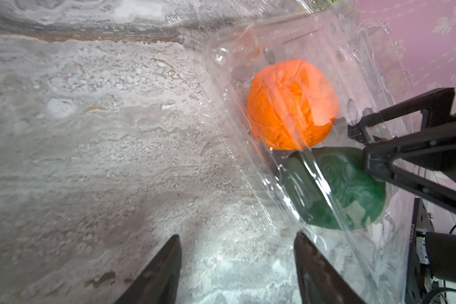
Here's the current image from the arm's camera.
Operator: With the gripper camera fixed, should the glossy green fruit at <359, 192> be shifted right or left to centre it horizontally?
Robot: left
Operator: On screen, relative to the glossy green fruit at <359, 192>, is the orange at <293, 100> up or down?
Robot: up
Operator: If the gripper heads right from where it is now, is it moving toward the orange at <293, 100>?
Robot: yes
Operator: Is a 0.1 meters forward movement of the gripper going to overshoot the orange at <293, 100> with the fingertips?
Robot: yes
